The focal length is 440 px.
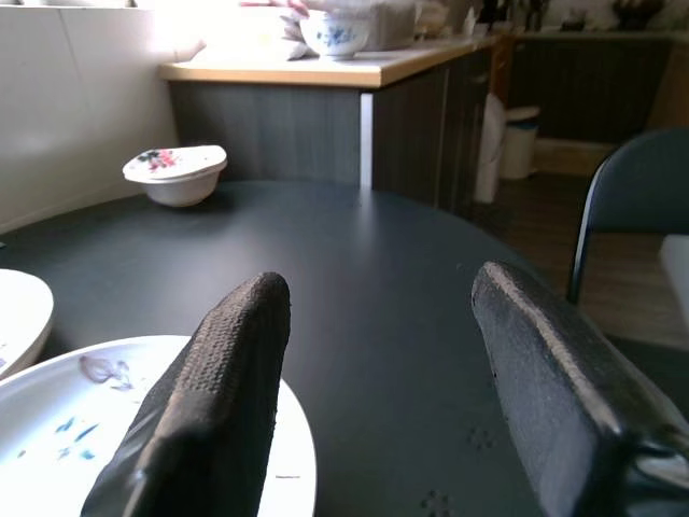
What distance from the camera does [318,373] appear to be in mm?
308

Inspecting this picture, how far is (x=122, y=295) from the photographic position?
0.410 metres

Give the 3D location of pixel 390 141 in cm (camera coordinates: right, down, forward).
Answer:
(7.7, -18.5, 72.7)

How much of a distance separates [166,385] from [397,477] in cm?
21.0

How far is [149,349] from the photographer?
27.6 cm

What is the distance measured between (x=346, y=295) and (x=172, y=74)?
0.602 m

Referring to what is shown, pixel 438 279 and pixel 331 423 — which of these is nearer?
pixel 331 423

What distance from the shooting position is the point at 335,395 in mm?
289

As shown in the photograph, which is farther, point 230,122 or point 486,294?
point 230,122

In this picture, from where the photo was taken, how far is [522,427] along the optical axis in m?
0.075

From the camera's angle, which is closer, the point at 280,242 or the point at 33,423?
the point at 33,423

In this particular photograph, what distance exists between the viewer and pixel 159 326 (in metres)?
0.361

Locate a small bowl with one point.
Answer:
(174, 175)

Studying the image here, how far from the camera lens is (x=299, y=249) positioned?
0.479 meters

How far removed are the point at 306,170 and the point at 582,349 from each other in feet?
2.260

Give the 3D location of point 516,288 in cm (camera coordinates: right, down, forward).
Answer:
(3.3, 0.7, 8.3)

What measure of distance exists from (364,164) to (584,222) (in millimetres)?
423

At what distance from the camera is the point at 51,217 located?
61.5 cm
